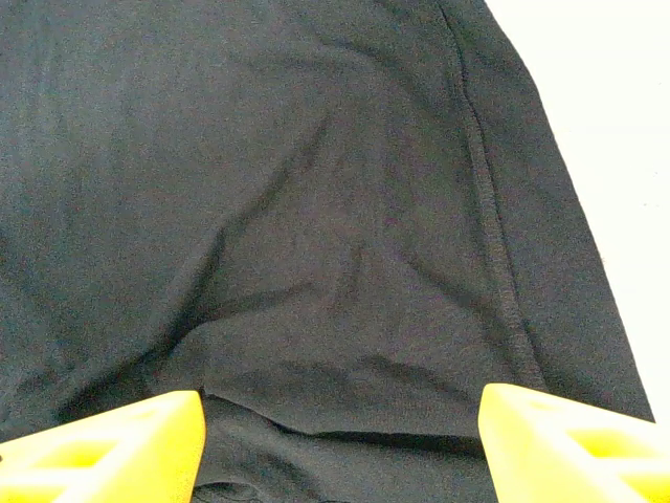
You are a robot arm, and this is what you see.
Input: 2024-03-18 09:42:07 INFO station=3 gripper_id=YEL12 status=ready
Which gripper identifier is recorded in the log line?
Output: YEL12
Input: What's the distance to point (133, 37) from the camera position?
Output: That's 29.7 cm.
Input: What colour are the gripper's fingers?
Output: The gripper's fingers are bright yellow.
Input: What's the depth to the spot at pixel (492, 252)?
Output: 20.1 cm, roughly.
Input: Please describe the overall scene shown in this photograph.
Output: A dark piece of fabric, apparently a garment, lies with several folds and creases on a white surface. A stitched seam runs along its right side. Two gripper fingers enter the view from the lower left and lower right corners.
Input: What depth does the camera see point (164, 238) at?
Output: 27.6 cm or so.
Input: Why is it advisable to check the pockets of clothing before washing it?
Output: Items left in pockets, such as tissues or pens, may be ruined or may damage the rest of the laundry.
Input: Estimate the distance from the camera to point (366, 238).
Output: I'd say 22.4 cm.
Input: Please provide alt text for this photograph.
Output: A wrinkled dark garment with a visible seam lies on a white surface in front of a robotic gripper.
